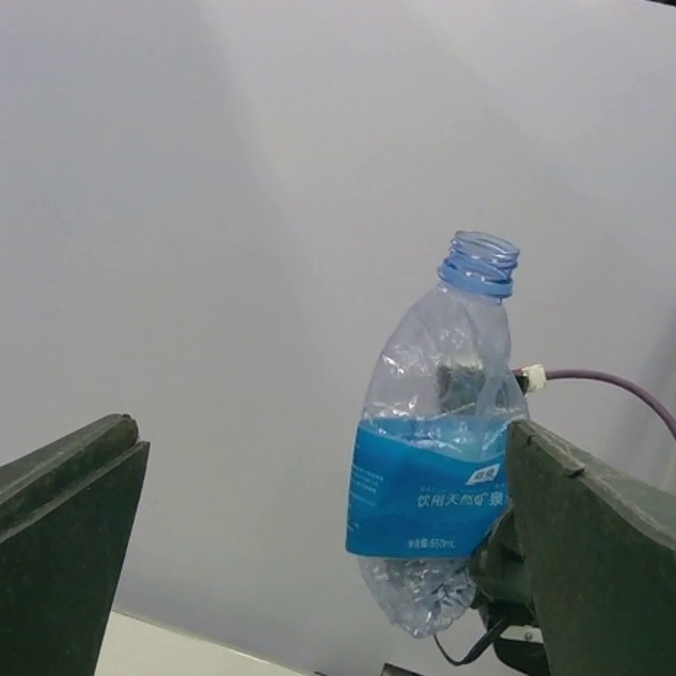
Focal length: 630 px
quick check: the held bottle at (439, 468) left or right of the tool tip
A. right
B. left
A
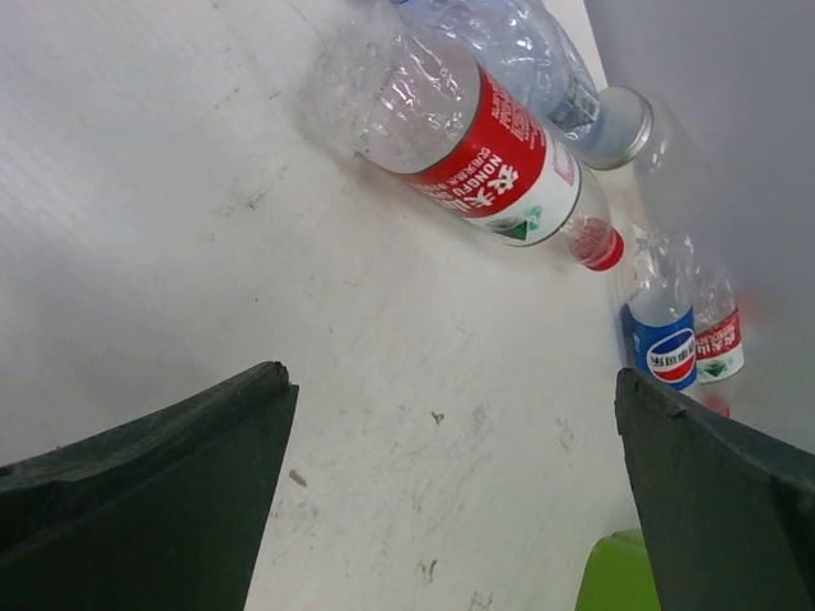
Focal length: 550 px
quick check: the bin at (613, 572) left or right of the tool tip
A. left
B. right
B
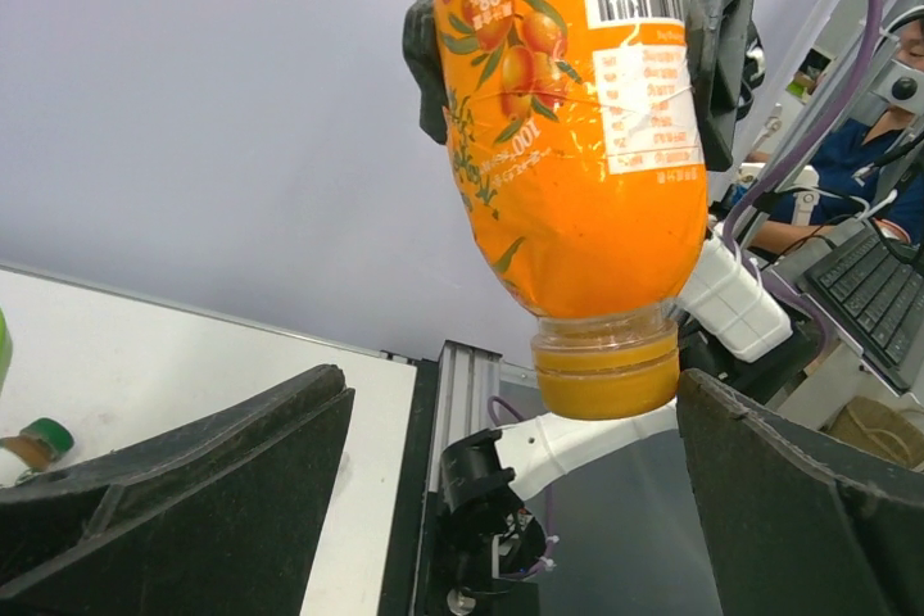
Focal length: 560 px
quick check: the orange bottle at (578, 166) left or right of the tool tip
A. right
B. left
A
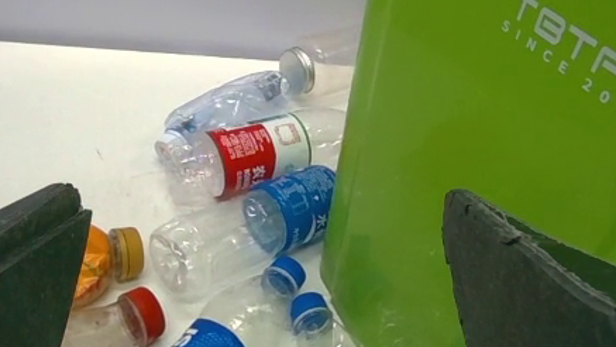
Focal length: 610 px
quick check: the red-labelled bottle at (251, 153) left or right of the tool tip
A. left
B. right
A
